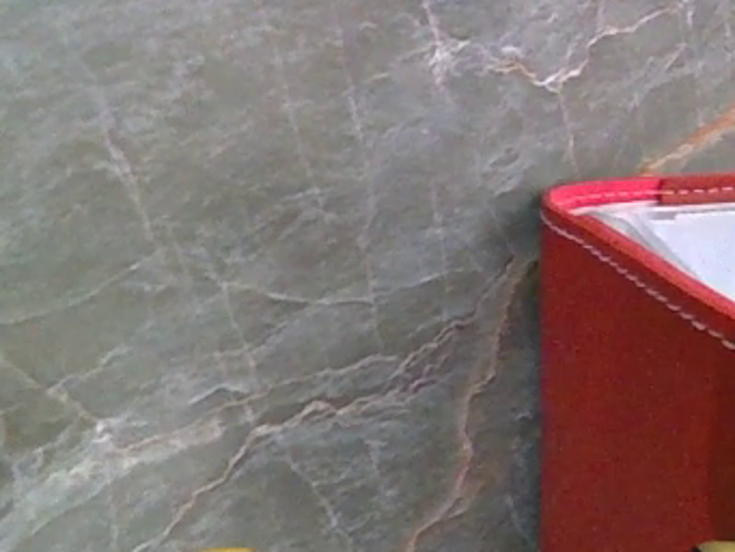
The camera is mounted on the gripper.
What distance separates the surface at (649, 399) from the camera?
123mm
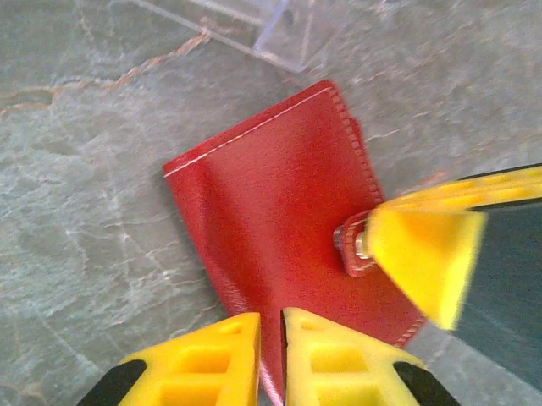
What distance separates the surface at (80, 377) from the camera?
94mm
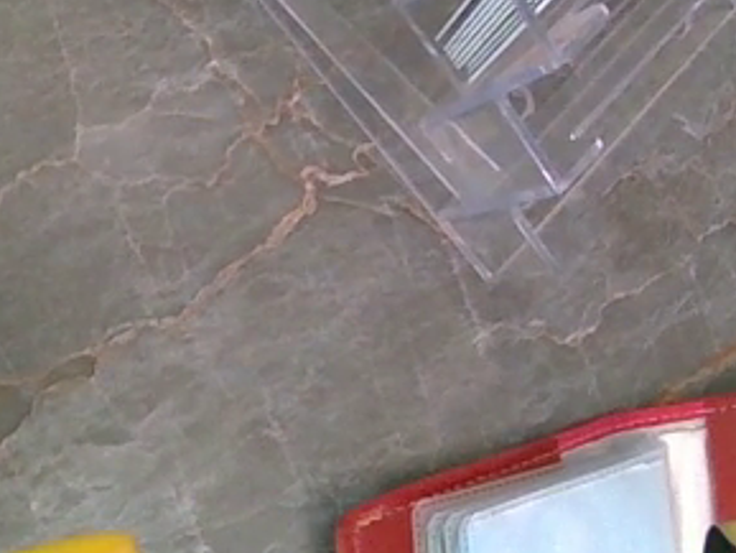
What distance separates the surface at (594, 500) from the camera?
224mm
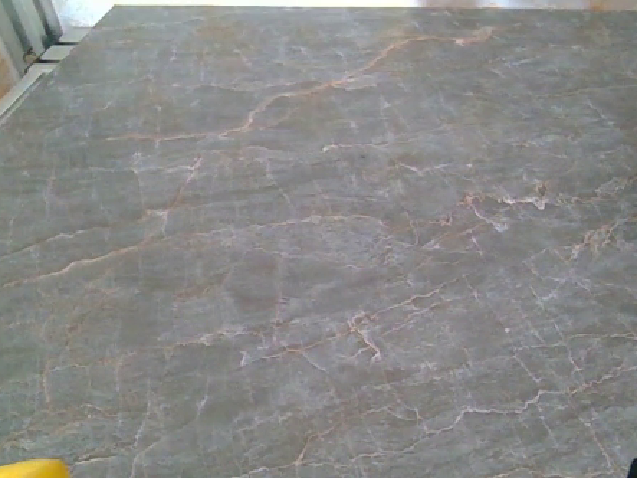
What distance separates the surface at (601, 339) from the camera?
201mm
